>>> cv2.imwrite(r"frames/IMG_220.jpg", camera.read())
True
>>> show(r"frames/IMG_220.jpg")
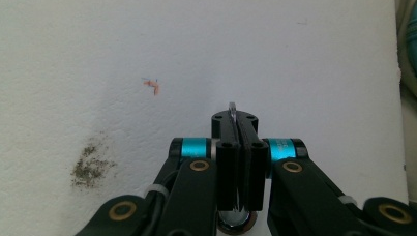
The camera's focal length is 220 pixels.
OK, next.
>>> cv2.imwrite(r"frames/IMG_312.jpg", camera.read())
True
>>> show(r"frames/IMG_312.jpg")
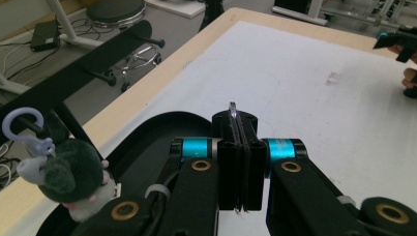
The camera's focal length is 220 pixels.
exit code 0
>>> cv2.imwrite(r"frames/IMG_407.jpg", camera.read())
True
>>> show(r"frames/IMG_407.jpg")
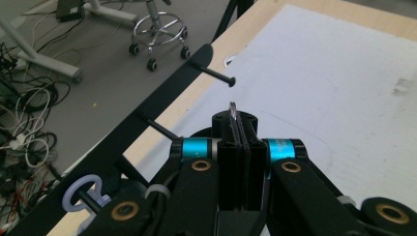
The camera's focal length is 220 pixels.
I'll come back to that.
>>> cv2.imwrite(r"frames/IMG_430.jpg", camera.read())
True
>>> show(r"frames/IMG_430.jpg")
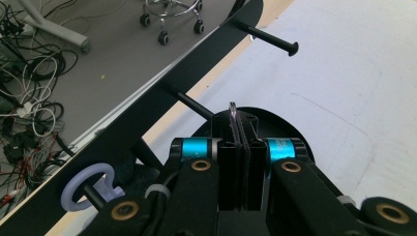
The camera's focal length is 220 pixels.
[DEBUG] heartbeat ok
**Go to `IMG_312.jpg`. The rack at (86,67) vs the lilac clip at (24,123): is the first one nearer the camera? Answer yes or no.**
No

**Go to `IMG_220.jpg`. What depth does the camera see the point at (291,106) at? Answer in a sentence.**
The range from the camera to the point at (291,106) is 13.0 cm.

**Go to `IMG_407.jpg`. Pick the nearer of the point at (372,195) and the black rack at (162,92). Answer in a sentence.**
For the point at (372,195) versus the black rack at (162,92), closer to the camera is the black rack at (162,92).

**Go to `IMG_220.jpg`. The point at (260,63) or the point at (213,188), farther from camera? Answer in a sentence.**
Given the point at (260,63) and the point at (213,188), the farther one from the lens is the point at (260,63).

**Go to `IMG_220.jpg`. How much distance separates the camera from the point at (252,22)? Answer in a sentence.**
The camera depth at the point at (252,22) is 14.3 cm.

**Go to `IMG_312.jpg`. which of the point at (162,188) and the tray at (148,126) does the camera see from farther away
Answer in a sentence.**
Between the point at (162,188) and the tray at (148,126), the one lying at greater depth is the tray at (148,126).

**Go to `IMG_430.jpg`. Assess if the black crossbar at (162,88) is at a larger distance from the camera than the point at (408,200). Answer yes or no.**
No

